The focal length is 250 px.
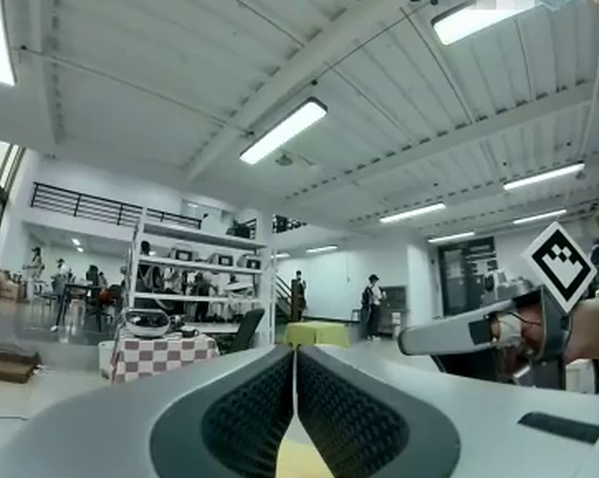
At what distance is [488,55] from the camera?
1559mm

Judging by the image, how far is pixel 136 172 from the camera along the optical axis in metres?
3.181

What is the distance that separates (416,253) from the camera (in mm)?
4858

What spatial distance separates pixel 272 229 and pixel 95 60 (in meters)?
3.638

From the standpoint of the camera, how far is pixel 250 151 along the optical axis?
2.552m

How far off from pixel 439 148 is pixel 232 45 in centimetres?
262.2

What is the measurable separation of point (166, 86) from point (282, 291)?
5341 millimetres

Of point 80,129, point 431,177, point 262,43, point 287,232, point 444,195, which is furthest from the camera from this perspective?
point 287,232

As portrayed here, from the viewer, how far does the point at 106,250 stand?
5.401m

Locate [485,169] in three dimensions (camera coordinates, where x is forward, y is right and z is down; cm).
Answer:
(346.4, 306.5, -111.1)

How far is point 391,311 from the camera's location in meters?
4.885

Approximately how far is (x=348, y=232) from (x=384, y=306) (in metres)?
1.745

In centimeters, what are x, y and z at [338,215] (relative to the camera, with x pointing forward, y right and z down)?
(560.8, 88.5, -52.6)

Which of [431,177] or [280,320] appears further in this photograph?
[280,320]

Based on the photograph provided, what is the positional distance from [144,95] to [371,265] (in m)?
4.865

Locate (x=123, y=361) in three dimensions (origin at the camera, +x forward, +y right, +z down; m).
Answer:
(1.233, -1.045, 0.744)

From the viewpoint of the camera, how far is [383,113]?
2.489m

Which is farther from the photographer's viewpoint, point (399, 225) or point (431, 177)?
point (399, 225)

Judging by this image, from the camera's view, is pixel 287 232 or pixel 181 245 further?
pixel 287 232

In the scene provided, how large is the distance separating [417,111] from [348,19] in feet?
4.665

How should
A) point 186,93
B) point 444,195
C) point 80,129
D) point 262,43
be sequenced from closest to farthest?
point 262,43
point 186,93
point 80,129
point 444,195

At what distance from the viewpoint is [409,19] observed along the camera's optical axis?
1.393 m

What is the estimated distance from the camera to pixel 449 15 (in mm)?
1022
